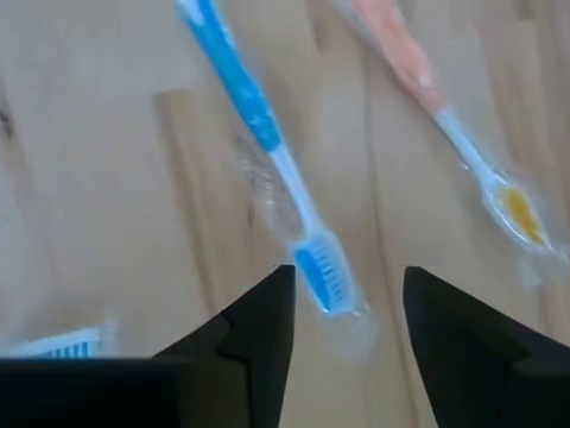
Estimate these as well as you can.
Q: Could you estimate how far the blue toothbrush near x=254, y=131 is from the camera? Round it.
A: 15 cm
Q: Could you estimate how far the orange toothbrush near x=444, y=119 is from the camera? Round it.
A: 15 cm
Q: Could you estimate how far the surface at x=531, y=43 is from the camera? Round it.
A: 15 cm
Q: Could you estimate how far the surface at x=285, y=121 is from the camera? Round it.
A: 15 cm
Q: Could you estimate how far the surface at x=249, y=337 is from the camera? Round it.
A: 7 cm
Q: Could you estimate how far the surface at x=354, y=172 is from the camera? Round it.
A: 15 cm
